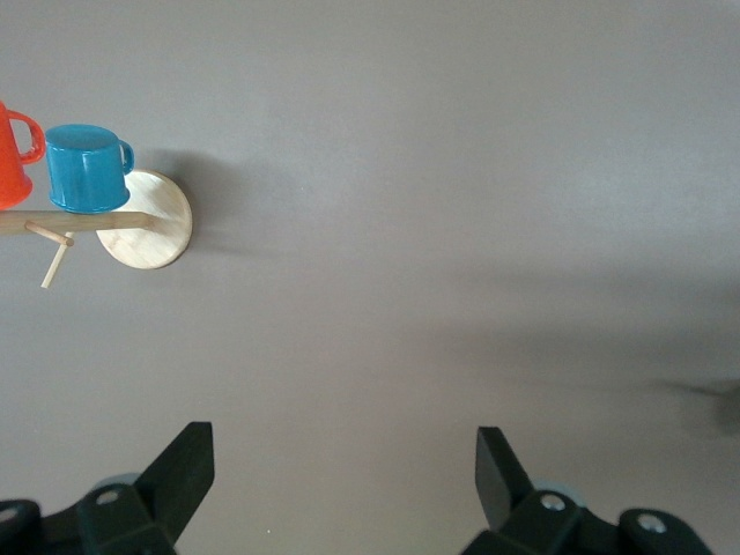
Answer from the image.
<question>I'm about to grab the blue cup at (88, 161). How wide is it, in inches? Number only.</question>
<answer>3</answer>
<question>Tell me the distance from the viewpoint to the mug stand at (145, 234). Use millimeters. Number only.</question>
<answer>585</answer>
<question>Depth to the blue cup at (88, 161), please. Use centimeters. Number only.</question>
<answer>43</answer>
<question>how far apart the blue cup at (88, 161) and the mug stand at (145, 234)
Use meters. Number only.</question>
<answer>0.16</answer>
